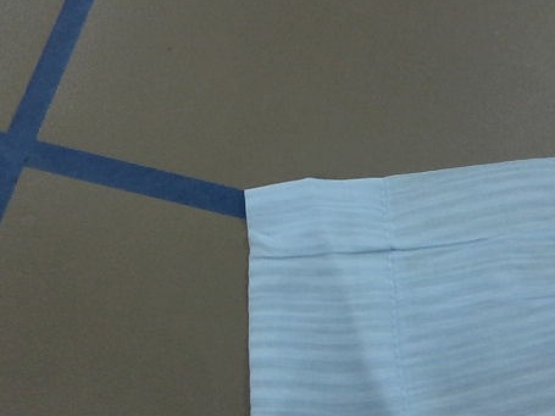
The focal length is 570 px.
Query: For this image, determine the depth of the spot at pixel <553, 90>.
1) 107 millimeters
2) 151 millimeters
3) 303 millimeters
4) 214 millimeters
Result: 4)
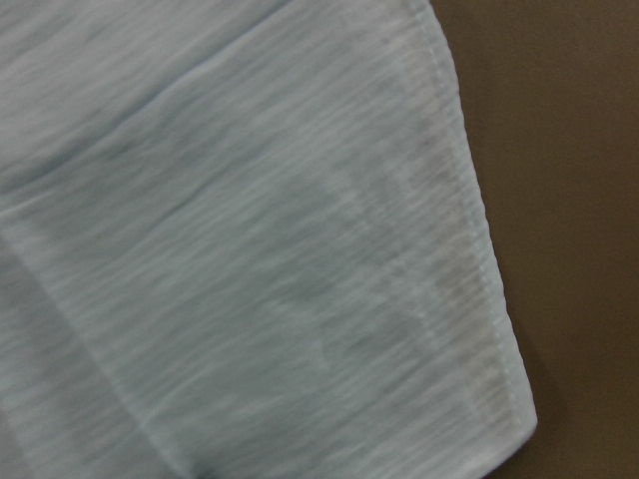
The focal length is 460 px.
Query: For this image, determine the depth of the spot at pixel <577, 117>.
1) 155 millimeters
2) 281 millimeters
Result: 1)
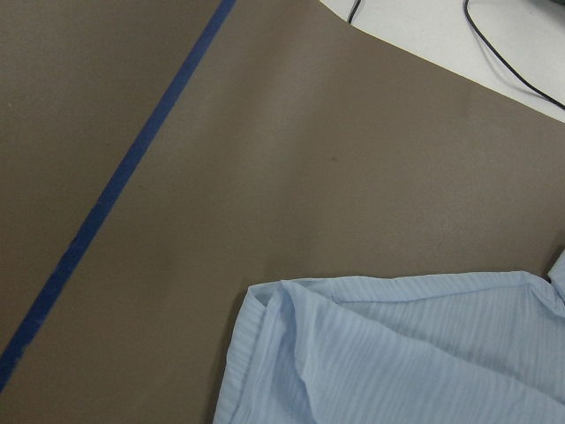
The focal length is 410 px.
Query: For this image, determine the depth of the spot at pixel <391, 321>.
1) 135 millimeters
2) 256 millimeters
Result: 2)
